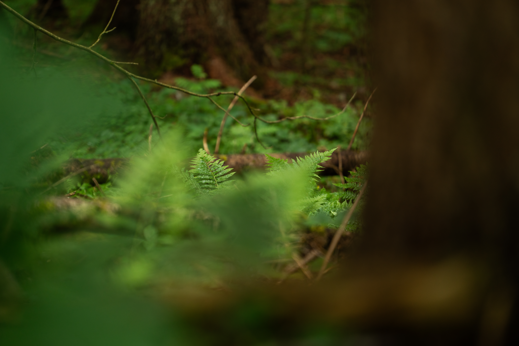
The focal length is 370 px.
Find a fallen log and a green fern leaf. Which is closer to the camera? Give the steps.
Fallen log: at (231, 161), depth ≈ 228.6 cm
Green fern leaf: at (209, 171), depth ≈ 147.3 cm
Depths: 147.3 < 228.6
Closer: green fern leaf
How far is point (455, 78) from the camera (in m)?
0.966
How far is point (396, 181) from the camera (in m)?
1.038
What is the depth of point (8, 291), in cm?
61.5
